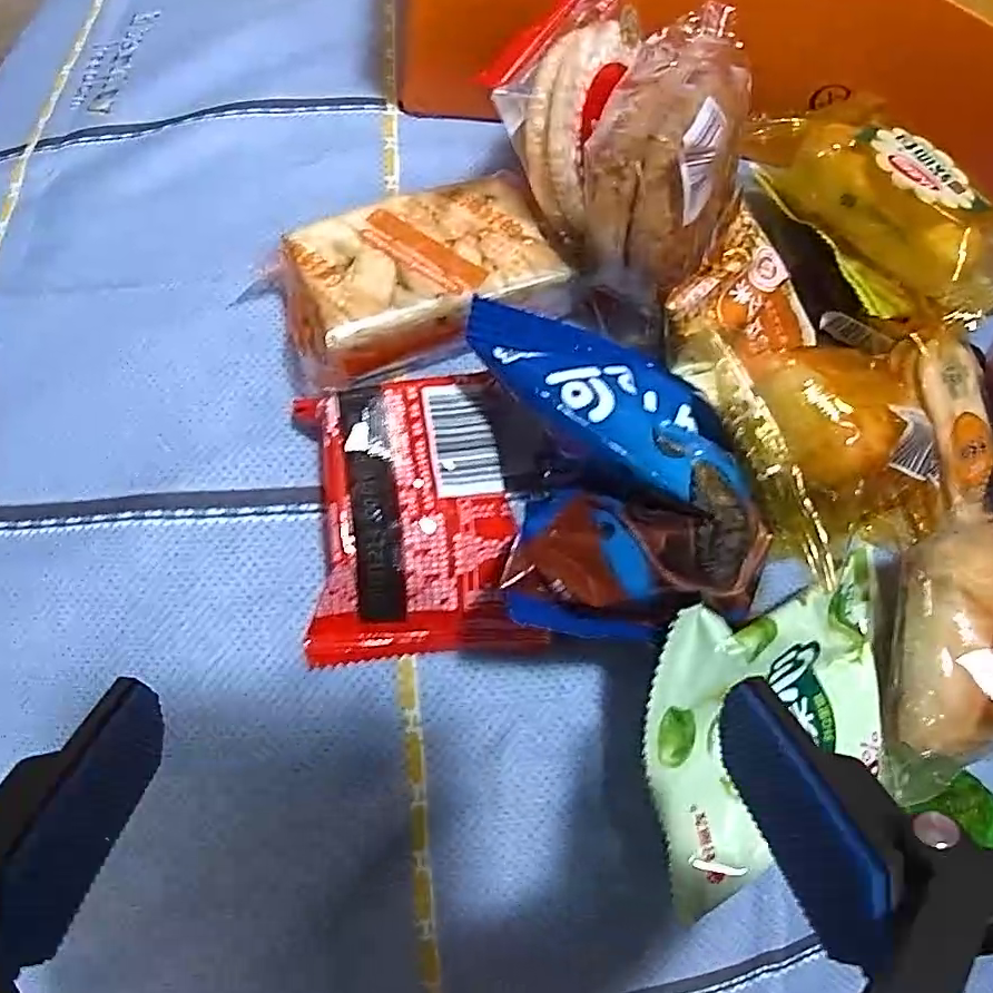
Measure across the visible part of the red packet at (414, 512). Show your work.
True span: about 7.8 cm
Opposite edges: (402, 381), (427, 652)
Span in pixels = sqrt((427 - 402)^2 + (652 - 381)^2) = 272 px
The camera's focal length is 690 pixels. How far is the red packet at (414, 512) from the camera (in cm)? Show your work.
Distance from the camera = focal length * true span / span in pixels = 690 * 7.8 / 272 = 19.8 cm
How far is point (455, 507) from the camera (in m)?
0.189
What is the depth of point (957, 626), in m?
0.166
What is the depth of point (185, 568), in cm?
20.3
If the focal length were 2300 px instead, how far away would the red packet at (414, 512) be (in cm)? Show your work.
Distance from the camera = focal length * true span / span in pixels = 2300 * 7.8 / 272 = 66.0 cm
